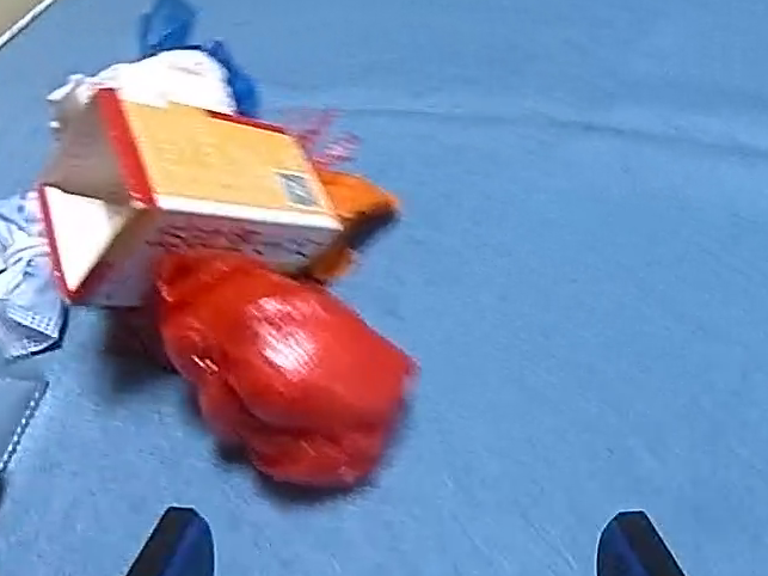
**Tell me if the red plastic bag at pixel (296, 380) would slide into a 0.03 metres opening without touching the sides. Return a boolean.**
false

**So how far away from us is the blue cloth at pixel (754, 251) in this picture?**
The distance from the camera to the blue cloth at pixel (754, 251) is 0.226 metres.

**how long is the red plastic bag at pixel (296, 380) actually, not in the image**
Along its longest axis, the red plastic bag at pixel (296, 380) measures 0.083 metres.

